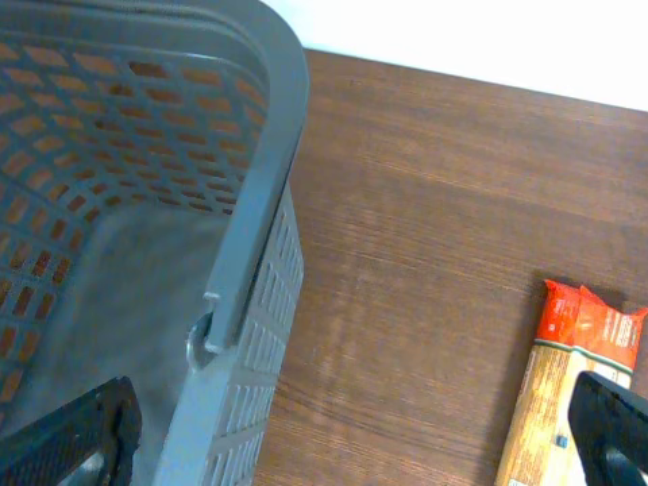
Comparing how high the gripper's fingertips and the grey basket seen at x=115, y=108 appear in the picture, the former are lower.
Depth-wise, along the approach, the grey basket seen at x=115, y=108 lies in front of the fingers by 25.6 cm.
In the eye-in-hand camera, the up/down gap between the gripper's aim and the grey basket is 2.1 cm up.
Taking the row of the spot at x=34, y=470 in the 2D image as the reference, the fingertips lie above it.
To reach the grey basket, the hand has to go left.
